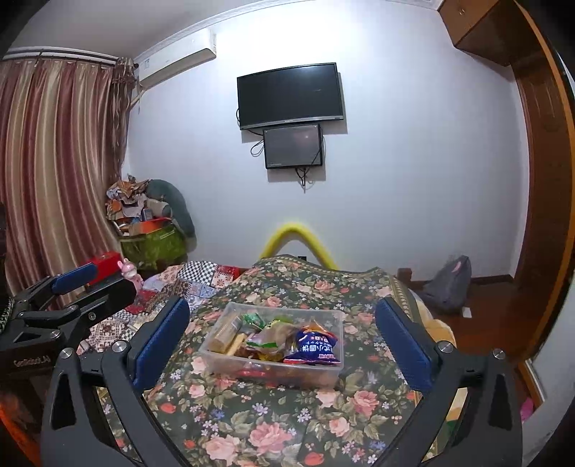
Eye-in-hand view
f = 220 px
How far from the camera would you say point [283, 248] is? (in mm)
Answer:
1707 mm.
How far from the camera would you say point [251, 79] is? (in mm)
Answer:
1292 mm.
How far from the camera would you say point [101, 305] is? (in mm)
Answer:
94 mm.
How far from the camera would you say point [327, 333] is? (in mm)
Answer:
382 mm.
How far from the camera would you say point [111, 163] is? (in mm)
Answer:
1591 mm.
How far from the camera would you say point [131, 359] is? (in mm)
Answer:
60 mm.
